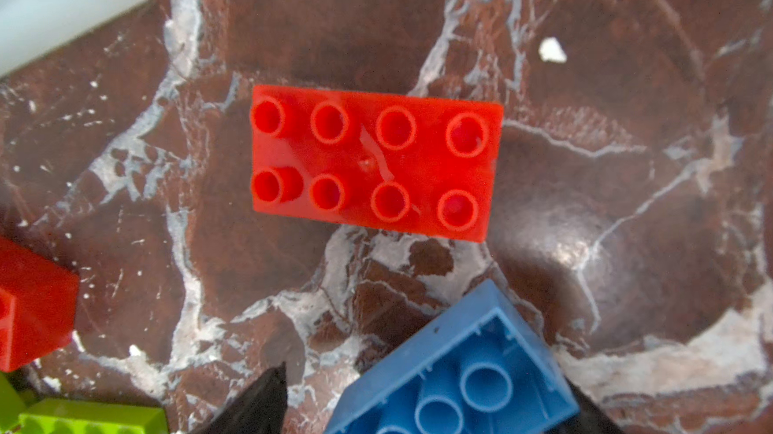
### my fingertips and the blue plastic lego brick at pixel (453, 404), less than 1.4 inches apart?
Yes.

